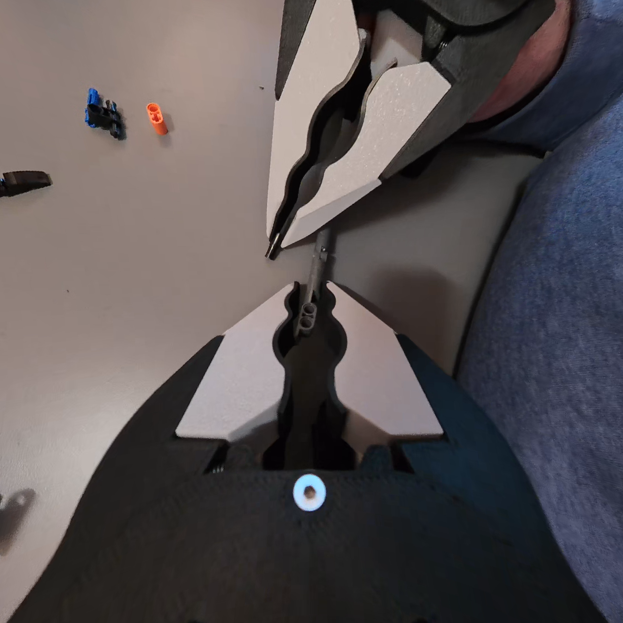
the black pin at x=271, y=250 z distance from camera: 15.3 centimetres
depth of the thin grey lego beam at x=315, y=269: 14.4 centimetres
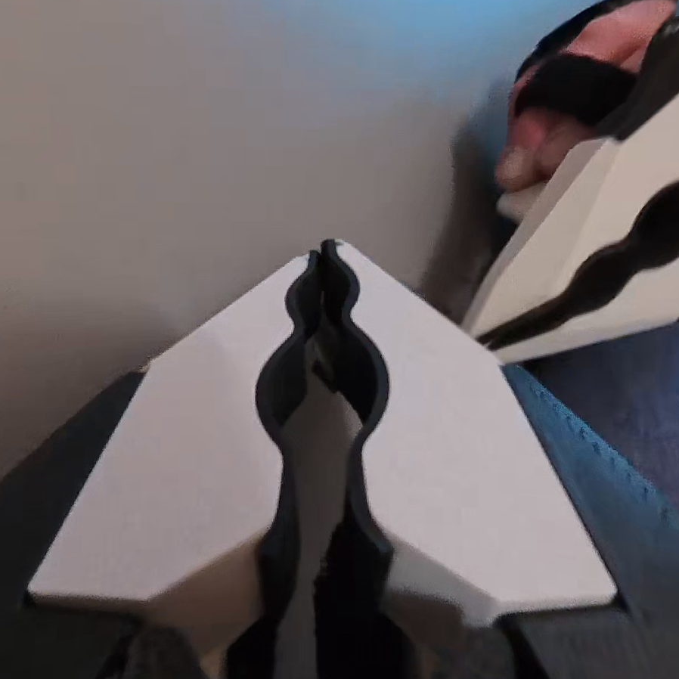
the surface at x=400, y=540 z distance from camera: 7.0 centimetres
depth of the surface at x=407, y=493: 7.6 centimetres
